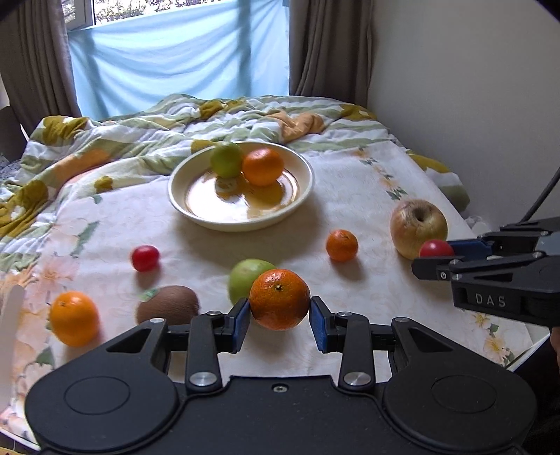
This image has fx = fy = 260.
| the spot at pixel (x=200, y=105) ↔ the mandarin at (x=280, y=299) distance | 1.181 m |
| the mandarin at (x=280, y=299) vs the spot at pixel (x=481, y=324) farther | the spot at pixel (x=481, y=324) |
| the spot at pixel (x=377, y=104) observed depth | 1.160 m |
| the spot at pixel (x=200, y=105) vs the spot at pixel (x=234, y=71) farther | the spot at pixel (x=234, y=71) |
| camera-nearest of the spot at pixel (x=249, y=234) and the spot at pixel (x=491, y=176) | the spot at pixel (x=249, y=234) |
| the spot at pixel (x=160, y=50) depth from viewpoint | 1.016 m |
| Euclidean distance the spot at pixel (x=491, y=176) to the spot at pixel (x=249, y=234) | 0.807 m |
